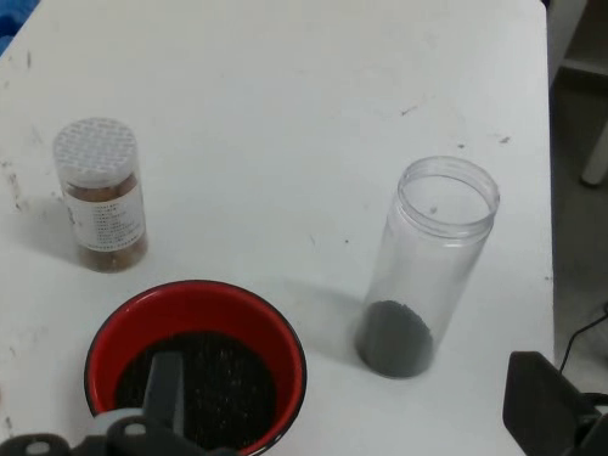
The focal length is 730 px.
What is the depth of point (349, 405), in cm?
56.8
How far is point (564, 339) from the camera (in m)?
1.275
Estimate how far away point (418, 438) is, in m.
0.551
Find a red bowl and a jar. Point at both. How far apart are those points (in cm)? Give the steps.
Red bowl: pixel (195, 304), depth ≈ 56.8 cm
Jar: pixel (95, 151), depth ≈ 56.2 cm
Difference in the image plane ≈ 14.0 cm
Depth difference = 56.8 − 56.2 = 0.6 cm
Distance = √(difference in the image plane² + depth difference²) = √(14.0² + 0.6²) = 14.0 cm
